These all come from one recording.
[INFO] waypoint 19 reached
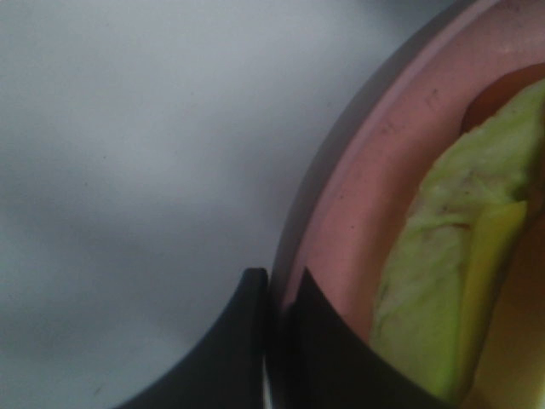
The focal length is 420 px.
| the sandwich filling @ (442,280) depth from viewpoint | 12 centimeters |
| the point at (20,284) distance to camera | 20 centimeters |
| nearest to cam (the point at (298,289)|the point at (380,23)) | the point at (298,289) |
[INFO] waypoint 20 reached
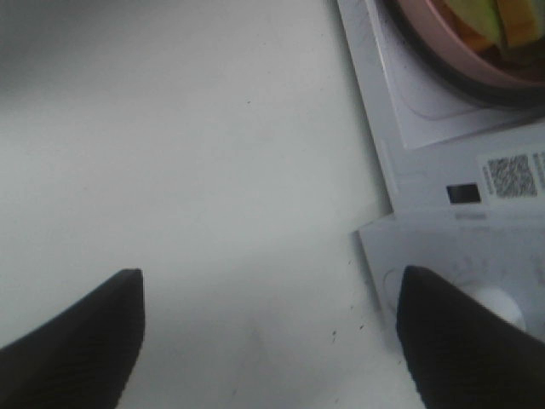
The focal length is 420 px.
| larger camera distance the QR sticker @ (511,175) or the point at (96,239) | the point at (96,239) |
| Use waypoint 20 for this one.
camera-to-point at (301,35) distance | 32 centimeters |
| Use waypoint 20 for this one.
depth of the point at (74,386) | 8 centimeters |
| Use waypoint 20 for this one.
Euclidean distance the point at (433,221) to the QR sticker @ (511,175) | 6 centimeters |
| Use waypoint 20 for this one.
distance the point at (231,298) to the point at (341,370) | 10 centimeters |
